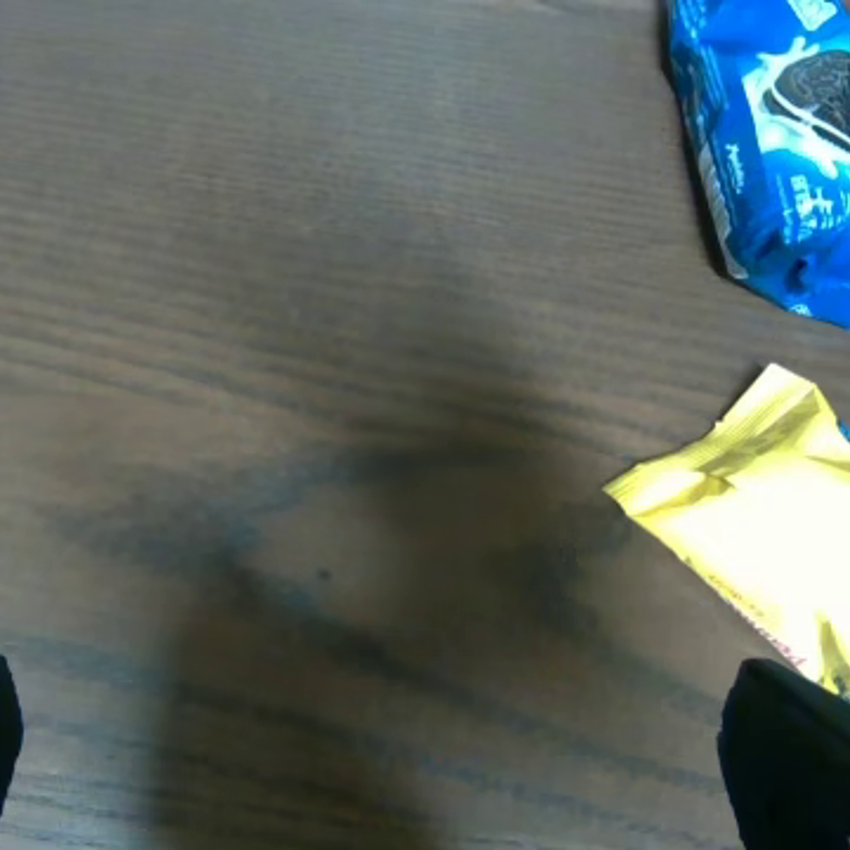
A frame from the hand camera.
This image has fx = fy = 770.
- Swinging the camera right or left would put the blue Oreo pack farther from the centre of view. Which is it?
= left
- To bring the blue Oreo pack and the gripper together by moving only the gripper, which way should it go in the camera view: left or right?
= right
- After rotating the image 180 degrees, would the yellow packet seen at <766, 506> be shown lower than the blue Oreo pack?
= no
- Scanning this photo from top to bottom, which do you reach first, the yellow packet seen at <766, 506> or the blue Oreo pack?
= the blue Oreo pack
